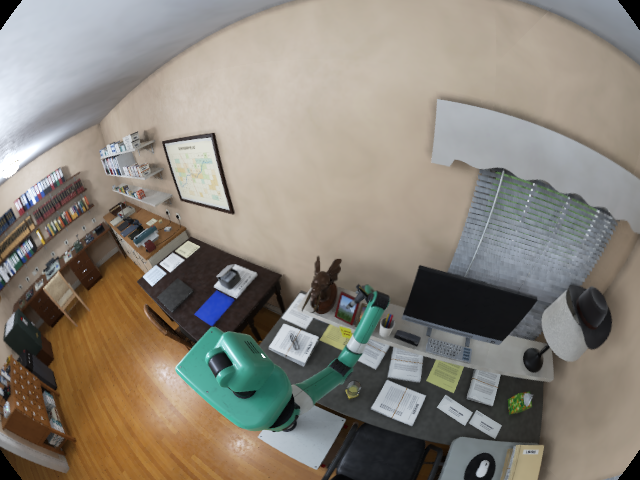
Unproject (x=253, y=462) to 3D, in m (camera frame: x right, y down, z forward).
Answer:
(-0.551, 1.843, 1.215)

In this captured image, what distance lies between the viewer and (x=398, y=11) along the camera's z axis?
0.56 m

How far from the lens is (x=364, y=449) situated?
3.248ft

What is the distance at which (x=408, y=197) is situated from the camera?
1.06m

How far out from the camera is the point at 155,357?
1.97 metres

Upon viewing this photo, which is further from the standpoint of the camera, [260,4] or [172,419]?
[172,419]

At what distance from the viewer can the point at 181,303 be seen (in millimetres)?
1709

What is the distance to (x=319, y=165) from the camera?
1199mm

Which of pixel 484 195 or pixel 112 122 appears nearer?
pixel 484 195

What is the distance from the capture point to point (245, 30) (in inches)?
33.68

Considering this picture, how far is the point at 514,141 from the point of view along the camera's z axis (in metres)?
0.58

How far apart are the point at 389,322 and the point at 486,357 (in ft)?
2.16

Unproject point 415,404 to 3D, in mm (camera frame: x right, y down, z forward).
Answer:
(567, 977, 1043)

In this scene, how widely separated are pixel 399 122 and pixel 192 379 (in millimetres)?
1192

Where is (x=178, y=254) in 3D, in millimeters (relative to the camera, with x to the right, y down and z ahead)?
(-1599, 164, 2265)

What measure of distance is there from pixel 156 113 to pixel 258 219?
5.090 feet

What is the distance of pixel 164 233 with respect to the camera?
8.071 feet

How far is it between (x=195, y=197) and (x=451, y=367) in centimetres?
257.3

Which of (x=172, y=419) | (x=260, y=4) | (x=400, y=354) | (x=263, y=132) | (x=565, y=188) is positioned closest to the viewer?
(x=565, y=188)

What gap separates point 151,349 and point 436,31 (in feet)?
11.84

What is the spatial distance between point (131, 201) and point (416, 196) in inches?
191.67

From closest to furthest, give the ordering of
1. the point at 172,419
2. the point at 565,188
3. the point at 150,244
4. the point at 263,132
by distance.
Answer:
the point at 565,188 → the point at 263,132 → the point at 172,419 → the point at 150,244

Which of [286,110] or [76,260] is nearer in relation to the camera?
[286,110]
